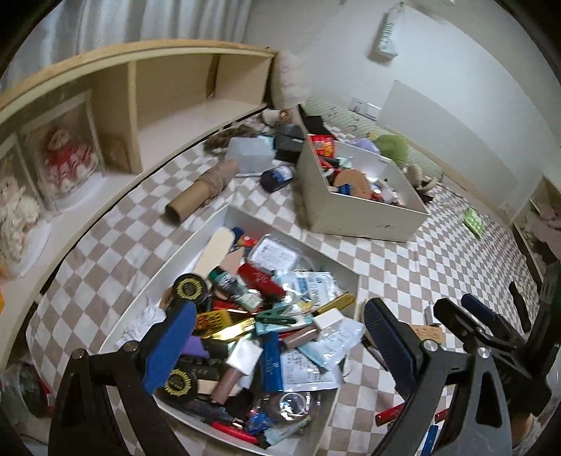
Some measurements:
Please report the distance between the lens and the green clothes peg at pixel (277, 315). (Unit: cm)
About 26.4 cm.
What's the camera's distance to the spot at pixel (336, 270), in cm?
About 36.6 cm.
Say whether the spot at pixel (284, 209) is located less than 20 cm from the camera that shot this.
No.
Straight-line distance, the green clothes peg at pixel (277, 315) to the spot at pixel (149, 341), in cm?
About 20.8 cm.
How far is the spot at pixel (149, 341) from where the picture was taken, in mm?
About 70 mm.
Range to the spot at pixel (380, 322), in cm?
About 8.9 cm.
